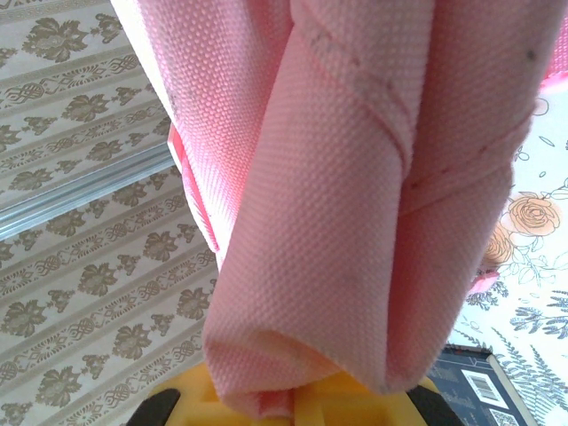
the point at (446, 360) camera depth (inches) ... 13.1
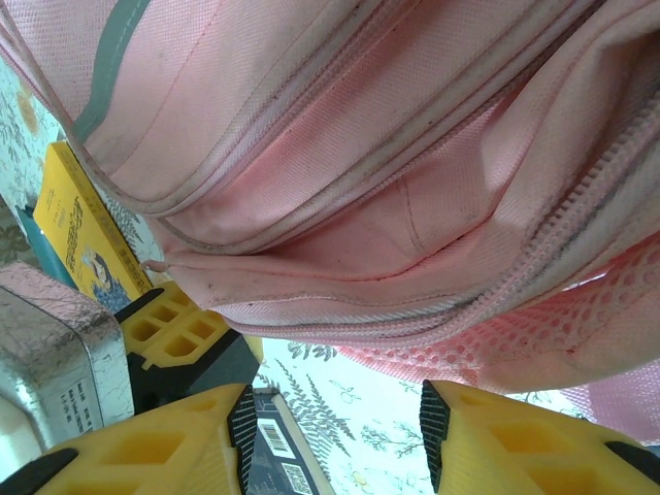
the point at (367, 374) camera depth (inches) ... 8.4
